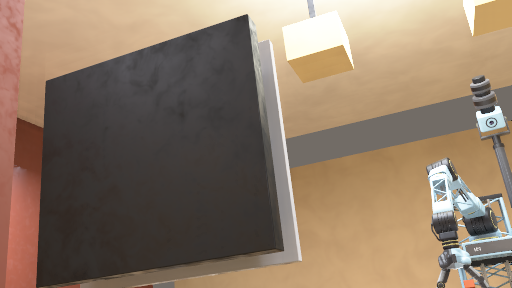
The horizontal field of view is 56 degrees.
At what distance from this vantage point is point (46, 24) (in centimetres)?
316.5

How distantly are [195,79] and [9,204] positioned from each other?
0.55 m

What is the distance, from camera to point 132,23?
128.17 inches

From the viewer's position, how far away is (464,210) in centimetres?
241.3

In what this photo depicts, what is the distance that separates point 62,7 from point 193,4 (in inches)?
32.18

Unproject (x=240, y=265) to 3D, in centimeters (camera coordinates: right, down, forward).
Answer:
(-2.6, 20.6, 81.5)

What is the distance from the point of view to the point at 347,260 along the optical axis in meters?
6.36

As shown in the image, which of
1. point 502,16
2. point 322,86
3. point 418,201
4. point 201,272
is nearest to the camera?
point 201,272

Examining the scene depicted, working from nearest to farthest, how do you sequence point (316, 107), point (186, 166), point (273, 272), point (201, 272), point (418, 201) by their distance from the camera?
1. point (186, 166)
2. point (201, 272)
3. point (316, 107)
4. point (418, 201)
5. point (273, 272)

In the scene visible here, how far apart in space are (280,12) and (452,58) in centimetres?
181.4

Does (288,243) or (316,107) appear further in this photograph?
(316,107)

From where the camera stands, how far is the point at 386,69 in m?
4.29

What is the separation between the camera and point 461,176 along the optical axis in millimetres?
6128

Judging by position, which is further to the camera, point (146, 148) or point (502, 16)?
point (502, 16)

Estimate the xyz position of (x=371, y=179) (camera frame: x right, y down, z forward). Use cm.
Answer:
(157.0, 48.3, 654.2)

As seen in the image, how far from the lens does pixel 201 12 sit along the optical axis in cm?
322.3

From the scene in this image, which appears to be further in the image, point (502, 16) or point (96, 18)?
point (96, 18)

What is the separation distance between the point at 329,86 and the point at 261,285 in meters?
3.39

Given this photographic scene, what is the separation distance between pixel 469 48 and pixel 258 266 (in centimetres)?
389.4

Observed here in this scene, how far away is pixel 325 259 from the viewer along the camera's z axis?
21.215ft

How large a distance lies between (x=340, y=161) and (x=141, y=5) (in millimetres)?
4312

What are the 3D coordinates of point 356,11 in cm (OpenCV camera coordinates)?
(71.1, -93.8, 340.6)

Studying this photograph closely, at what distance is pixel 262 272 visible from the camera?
6.74 meters
